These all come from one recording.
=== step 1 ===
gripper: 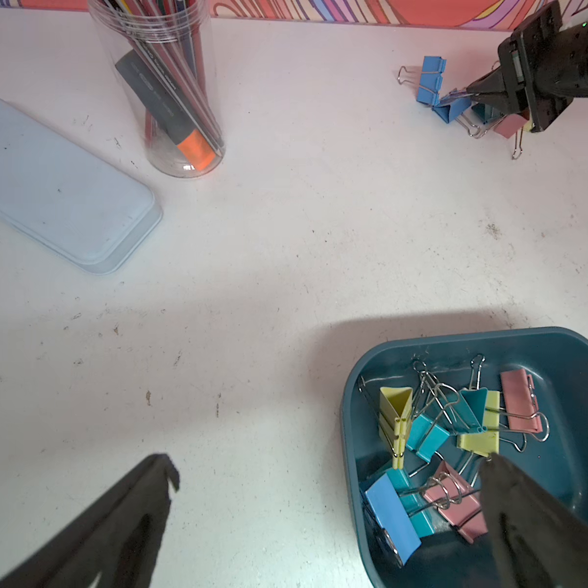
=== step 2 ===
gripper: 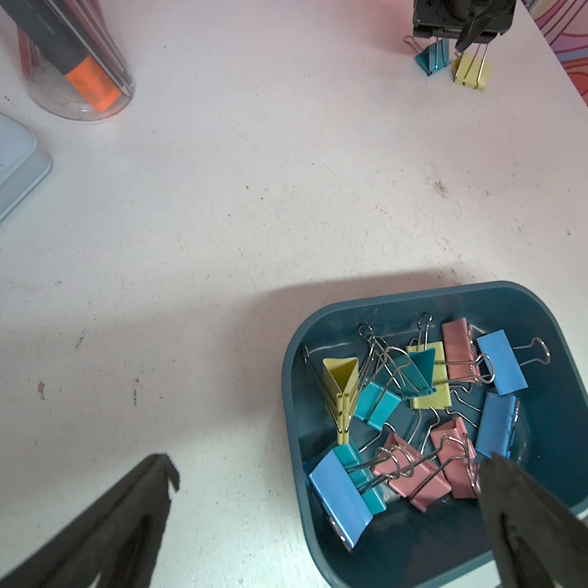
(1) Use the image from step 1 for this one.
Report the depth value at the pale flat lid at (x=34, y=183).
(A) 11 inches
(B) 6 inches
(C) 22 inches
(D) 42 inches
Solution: (A) 11 inches
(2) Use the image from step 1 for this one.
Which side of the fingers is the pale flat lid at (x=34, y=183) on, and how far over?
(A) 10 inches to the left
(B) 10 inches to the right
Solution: (A) 10 inches to the left
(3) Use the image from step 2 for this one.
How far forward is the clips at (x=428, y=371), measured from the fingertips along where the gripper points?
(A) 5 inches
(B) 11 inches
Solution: (A) 5 inches
